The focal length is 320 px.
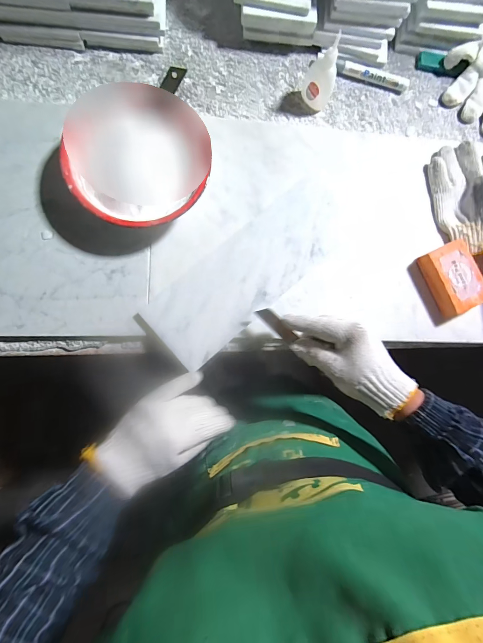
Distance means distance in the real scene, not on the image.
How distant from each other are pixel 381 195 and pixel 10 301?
0.513m

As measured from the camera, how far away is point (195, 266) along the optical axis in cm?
41.2

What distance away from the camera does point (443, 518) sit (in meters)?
0.188

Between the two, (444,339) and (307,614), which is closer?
(307,614)

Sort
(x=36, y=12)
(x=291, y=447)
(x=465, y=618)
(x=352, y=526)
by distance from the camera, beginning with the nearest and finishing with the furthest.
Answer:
(x=465, y=618)
(x=352, y=526)
(x=291, y=447)
(x=36, y=12)

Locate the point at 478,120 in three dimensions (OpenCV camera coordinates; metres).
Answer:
(0.368, -0.313, 0.496)

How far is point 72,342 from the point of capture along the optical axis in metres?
0.403

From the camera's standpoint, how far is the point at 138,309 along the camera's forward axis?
0.403 m

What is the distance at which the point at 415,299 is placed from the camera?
452 millimetres

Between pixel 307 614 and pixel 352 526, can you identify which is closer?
pixel 307 614

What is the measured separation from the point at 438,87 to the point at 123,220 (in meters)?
0.526

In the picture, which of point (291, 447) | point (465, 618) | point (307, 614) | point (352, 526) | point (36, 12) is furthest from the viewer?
point (36, 12)

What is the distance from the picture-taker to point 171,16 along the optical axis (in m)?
0.456

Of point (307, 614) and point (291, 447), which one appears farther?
point (291, 447)

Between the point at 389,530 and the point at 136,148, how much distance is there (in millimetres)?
431

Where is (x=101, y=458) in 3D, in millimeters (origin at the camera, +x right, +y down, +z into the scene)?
(-150, 147, 342)

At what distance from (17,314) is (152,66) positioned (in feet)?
1.259

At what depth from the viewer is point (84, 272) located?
0.398 meters

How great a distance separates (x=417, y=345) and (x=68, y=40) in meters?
0.641

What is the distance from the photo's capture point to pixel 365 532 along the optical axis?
17.9 centimetres

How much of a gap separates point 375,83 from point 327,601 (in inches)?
24.21

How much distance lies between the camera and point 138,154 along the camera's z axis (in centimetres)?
37.8

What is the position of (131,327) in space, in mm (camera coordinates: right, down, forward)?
(-139, 7, 401)
